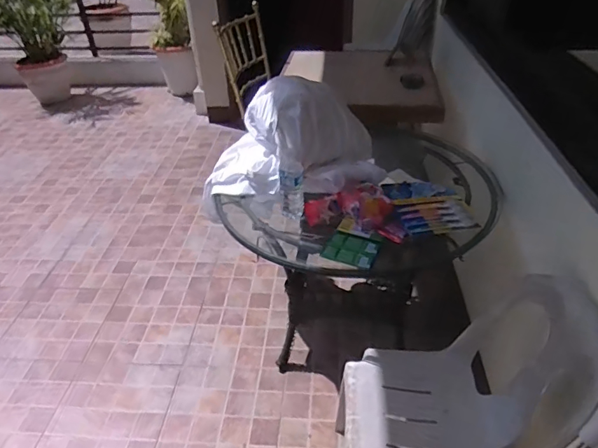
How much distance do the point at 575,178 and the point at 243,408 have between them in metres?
1.279

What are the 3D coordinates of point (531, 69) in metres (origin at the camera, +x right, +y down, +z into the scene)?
(0.788, -0.523, 1.567)

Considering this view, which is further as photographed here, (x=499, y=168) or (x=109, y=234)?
(x=109, y=234)

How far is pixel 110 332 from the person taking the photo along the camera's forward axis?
6.388ft

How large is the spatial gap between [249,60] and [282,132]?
3.841 feet

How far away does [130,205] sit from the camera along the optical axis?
2.741 metres

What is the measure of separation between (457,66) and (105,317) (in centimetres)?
195.3

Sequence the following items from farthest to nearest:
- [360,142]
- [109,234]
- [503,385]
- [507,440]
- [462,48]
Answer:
1. [109,234]
2. [462,48]
3. [360,142]
4. [503,385]
5. [507,440]

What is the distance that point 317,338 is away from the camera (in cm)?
191.7

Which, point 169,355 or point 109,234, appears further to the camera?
point 109,234

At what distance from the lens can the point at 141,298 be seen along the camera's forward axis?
211.2 centimetres

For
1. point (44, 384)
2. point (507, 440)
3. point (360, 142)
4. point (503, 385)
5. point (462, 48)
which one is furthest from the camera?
point (462, 48)

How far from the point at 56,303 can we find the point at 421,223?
1701 millimetres

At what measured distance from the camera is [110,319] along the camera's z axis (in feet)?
6.576

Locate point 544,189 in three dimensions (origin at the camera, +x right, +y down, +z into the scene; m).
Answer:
(0.674, -0.093, 1.271)

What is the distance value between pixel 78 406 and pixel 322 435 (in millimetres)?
890

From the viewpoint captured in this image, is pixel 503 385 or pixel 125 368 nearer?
pixel 503 385

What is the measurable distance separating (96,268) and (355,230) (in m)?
1.591

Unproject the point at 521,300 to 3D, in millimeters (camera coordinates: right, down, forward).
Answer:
(526, 181, 1095)

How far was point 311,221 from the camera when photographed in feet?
4.270

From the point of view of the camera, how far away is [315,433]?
5.110 feet

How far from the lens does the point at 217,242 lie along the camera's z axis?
96.40 inches

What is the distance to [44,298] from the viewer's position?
7.017 feet
